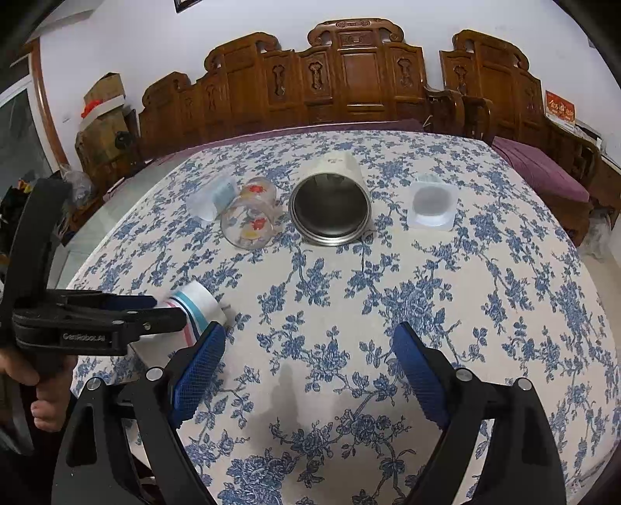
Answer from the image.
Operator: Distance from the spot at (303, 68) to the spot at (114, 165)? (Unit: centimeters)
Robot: 152.8
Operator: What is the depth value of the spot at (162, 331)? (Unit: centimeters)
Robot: 14.7
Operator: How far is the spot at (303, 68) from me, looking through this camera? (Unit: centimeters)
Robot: 101.3
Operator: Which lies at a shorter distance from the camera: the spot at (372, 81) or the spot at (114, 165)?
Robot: spot at (372, 81)
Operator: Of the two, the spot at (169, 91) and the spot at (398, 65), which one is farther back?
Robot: spot at (169, 91)
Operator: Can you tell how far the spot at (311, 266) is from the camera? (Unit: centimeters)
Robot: 26.5
